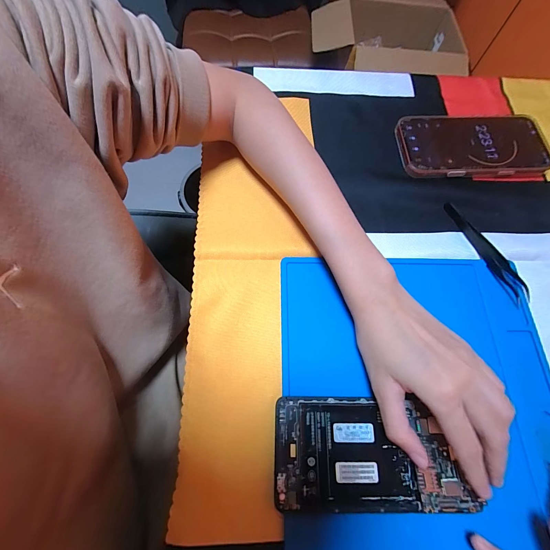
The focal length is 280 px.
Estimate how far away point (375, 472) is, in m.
0.201
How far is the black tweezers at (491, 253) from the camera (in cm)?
27.3
